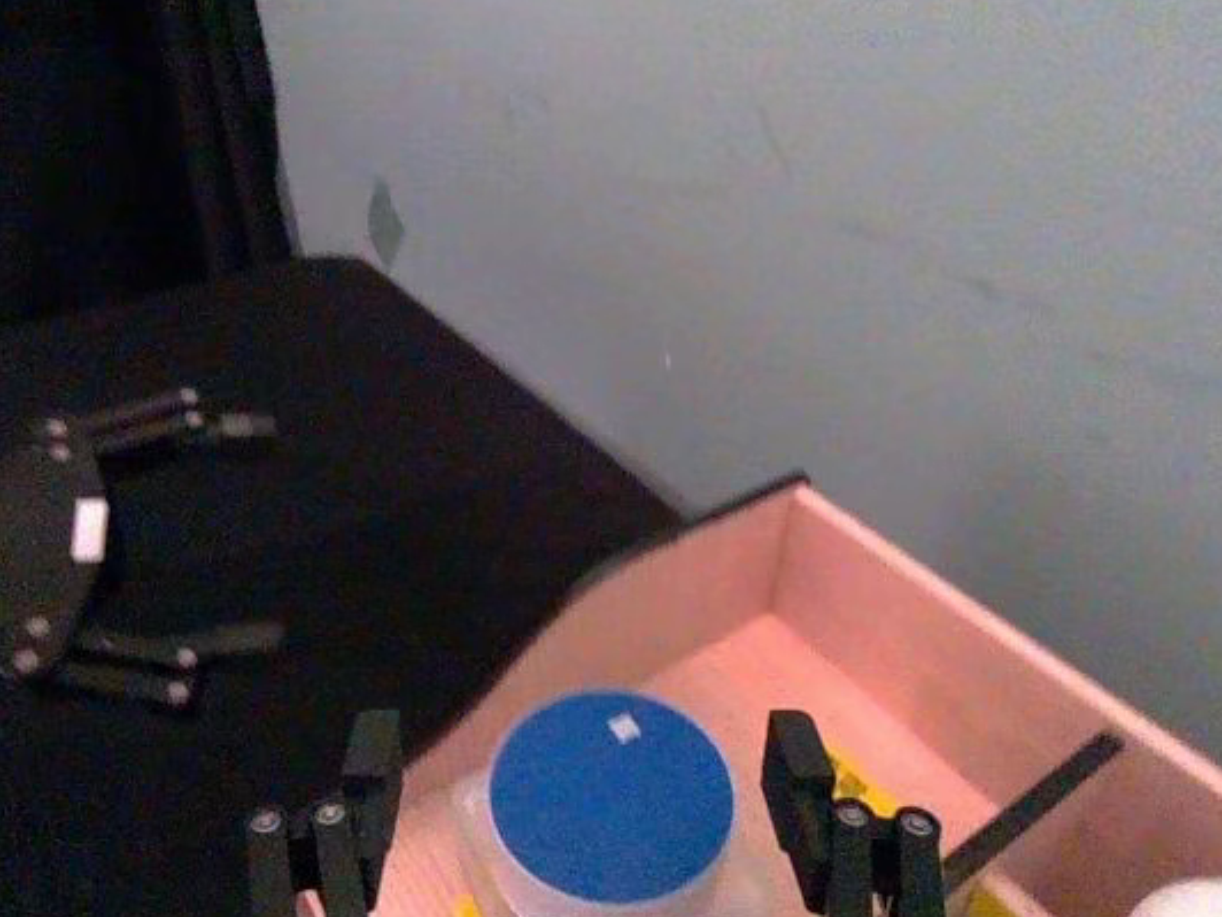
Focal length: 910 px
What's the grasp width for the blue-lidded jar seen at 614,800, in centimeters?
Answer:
5.2
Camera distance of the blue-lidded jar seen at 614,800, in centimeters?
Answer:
19.2
